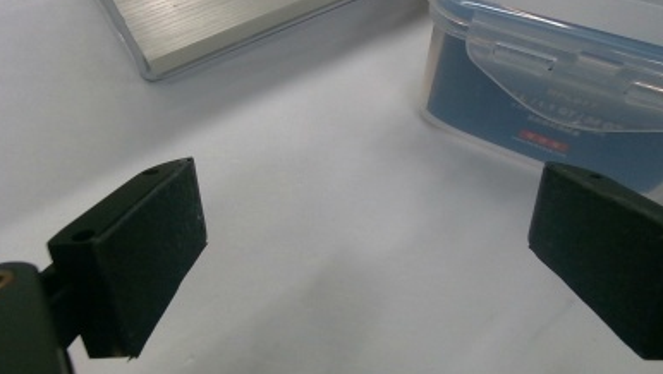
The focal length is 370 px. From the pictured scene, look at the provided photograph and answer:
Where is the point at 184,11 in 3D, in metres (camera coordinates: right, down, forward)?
(-0.086, -0.103, 0.219)

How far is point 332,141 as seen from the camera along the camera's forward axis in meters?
0.181

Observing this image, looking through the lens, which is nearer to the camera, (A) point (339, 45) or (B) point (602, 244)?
(B) point (602, 244)

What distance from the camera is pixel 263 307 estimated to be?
13.9 centimetres

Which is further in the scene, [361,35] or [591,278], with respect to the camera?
[361,35]

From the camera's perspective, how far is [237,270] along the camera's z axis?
0.147m

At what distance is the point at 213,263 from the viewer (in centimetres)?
14.9

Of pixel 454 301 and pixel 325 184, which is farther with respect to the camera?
pixel 325 184

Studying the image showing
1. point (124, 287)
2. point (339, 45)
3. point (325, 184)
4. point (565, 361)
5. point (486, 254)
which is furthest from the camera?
point (339, 45)

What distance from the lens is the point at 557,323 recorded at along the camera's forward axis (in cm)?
13.1

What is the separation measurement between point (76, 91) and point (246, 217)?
5.12 inches

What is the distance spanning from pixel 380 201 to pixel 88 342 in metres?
0.116

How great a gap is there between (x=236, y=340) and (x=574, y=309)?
123mm

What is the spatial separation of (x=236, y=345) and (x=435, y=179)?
106mm

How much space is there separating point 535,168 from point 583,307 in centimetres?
6.3

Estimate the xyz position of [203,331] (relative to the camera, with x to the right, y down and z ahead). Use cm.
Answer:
(-4.6, 5.2, 13.5)

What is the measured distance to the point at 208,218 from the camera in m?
0.160

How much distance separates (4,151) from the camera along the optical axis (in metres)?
0.185

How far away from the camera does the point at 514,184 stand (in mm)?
163

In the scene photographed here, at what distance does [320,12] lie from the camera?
234 millimetres

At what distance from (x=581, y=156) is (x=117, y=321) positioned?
16.9 cm

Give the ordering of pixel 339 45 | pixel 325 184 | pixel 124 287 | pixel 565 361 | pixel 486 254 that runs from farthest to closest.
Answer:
pixel 339 45 > pixel 325 184 > pixel 486 254 > pixel 565 361 > pixel 124 287

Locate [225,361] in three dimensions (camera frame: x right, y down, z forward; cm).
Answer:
(-3.6, 6.0, 12.9)
